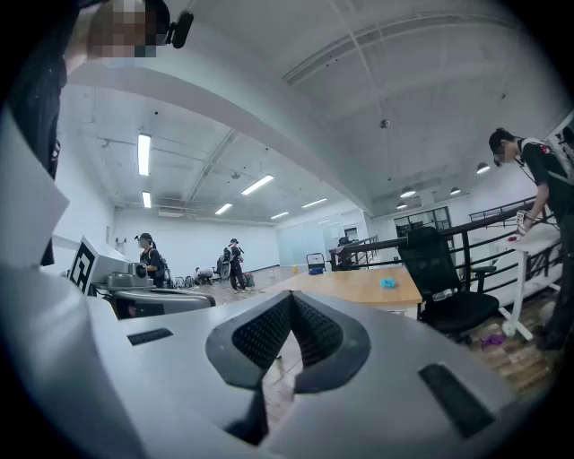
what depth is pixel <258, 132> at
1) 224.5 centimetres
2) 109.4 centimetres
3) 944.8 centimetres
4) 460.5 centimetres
2
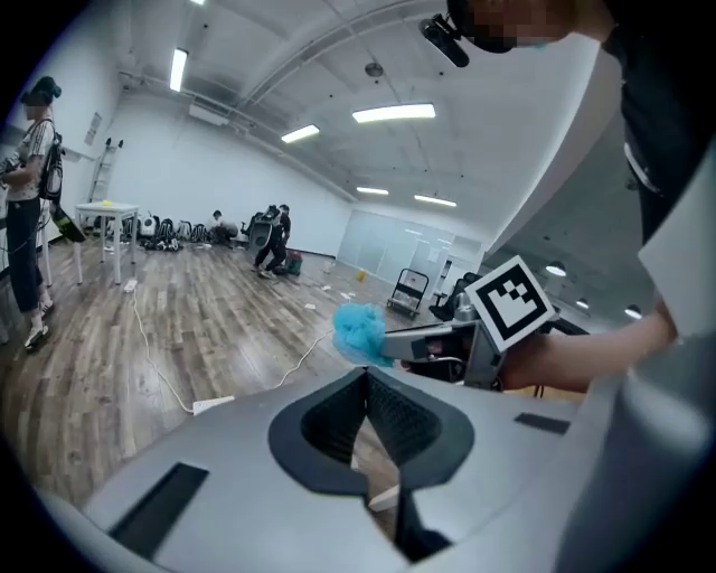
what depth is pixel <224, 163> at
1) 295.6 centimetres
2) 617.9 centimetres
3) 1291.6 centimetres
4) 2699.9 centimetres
1
